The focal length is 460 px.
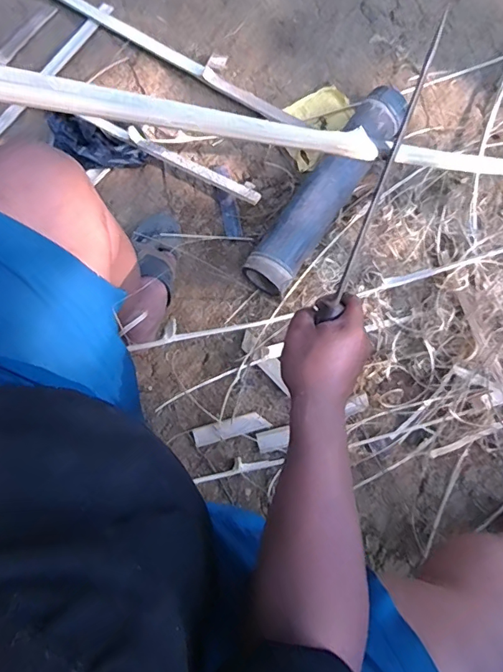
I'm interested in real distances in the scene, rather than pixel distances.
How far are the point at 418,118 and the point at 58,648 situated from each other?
1105 millimetres

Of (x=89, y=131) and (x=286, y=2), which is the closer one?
(x=89, y=131)

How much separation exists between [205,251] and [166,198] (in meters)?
0.151

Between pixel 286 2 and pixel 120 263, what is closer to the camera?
pixel 120 263

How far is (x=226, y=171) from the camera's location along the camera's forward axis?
999 mm

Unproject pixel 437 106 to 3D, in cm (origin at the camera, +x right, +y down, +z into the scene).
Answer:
(41.3, -50.6, 102.1)

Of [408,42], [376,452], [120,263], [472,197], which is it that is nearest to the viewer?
[120,263]

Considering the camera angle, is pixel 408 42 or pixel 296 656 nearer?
pixel 296 656

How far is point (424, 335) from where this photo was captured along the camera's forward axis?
2.848 ft

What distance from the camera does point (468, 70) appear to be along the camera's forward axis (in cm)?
104.3

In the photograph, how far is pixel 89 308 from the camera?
1.594ft

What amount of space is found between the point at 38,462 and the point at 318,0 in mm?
1244

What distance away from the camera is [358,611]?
34.4cm

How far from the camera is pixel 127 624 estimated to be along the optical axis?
0.753ft

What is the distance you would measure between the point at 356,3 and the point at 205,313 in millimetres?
837

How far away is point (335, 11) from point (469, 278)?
0.726 metres

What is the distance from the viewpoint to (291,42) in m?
1.075

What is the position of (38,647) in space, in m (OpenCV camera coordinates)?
(-0.090, 0.131, 0.195)

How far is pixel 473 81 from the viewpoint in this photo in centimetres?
103.6

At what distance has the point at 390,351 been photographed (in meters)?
0.881

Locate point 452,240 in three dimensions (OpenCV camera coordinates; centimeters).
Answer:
(39.9, -19.0, 91.8)

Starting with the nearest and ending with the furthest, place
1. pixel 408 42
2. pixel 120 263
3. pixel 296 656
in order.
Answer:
pixel 296 656, pixel 120 263, pixel 408 42

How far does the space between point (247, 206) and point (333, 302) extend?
0.567 meters
